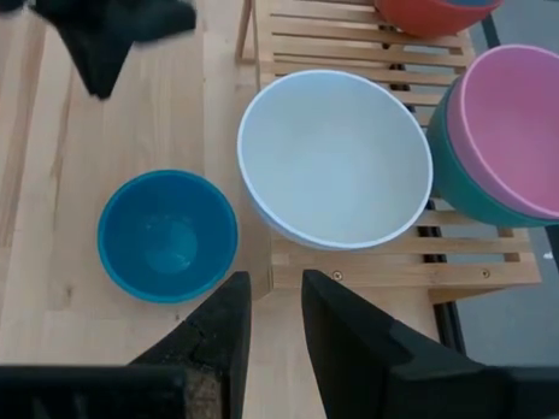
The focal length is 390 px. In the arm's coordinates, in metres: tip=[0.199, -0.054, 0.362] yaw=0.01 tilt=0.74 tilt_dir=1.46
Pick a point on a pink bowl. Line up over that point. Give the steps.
Pink bowl: at (533, 122)
Going straight down, the gripper lands at: (212, 348)
Gap right in the picture ≈ 0.270 m
Gap up in the picture ≈ 0.186 m
Picture right, in the arm's axes = (cos(yaw), sin(yaw)) = (cos(0.01), sin(0.01)) = (1.000, 0.010)
Picture up, in the arm's axes = (-sin(yaw), cos(yaw)) = (-0.010, 1.000)
Move = gap right × picture right + gap up × picture up = 0.270 × (1.000, 0.010) + 0.186 × (-0.010, 1.000) = (0.268, 0.189) m
New position = tip + move = (0.199, -0.054) + (0.268, 0.189) = (0.467, 0.135) m
Distance to move = √(0.268² + 0.189²) = 0.328 m
Lined up already (within 0.02 m)? 0.328 ≥ 0.02, so no
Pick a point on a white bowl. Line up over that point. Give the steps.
White bowl: at (335, 161)
Going straight down, the gripper lands at: (212, 348)
Gap right in the picture ≈ 0.093 m
Gap up in the picture ≈ 0.149 m
Picture right, in the arm's axes = (cos(yaw), sin(yaw)) = (cos(0.01), sin(0.01)) = (1.000, 0.010)
Picture up, in the arm's axes = (-sin(yaw), cos(yaw)) = (-0.010, 1.000)
Move = gap right × picture right + gap up × picture up = 0.093 × (1.000, 0.010) + 0.149 × (-0.010, 1.000) = (0.092, 0.150) m
New position = tip + move = (0.199, -0.054) + (0.092, 0.150) = (0.291, 0.096) m
Distance to move = √(0.092² + 0.150²) = 0.176 m
Lined up already (within 0.02 m)? 0.176 ≥ 0.02, so no
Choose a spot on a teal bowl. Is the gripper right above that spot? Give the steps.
Teal bowl: at (464, 194)
Going straight down, the gripper lands at: (212, 348)
Gap right in the picture ≈ 0.186 m
Gap up in the picture ≈ 0.109 m
Picture right, in the arm's axes = (cos(yaw), sin(yaw)) = (cos(0.01), sin(0.01)) = (1.000, 0.010)
Picture up, in the arm's axes = (-sin(yaw), cos(yaw)) = (-0.010, 1.000)
Move = gap right × picture right + gap up × picture up = 0.186 × (1.000, 0.010) + 0.109 × (-0.010, 1.000) = (0.185, 0.111) m
New position = tip + move = (0.199, -0.054) + (0.185, 0.111) = (0.384, 0.057) m
Distance to move = √(0.185² + 0.111²) = 0.216 m
Lined up (within 0.02 m)? 0.216 ≥ 0.02, so no
